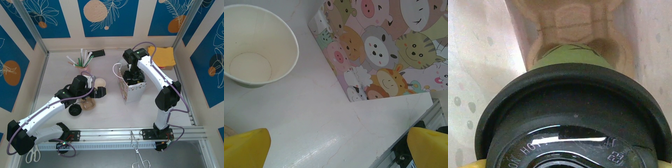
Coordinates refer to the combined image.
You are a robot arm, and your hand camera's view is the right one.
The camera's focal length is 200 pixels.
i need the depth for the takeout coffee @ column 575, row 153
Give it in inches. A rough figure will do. 3 inches
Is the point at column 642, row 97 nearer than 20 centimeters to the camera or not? yes
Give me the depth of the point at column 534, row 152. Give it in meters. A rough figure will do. 0.07 meters
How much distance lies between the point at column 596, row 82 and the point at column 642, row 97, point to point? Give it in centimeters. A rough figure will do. 2 centimeters
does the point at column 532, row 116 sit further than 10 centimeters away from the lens no
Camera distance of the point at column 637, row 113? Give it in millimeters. 77 millimeters
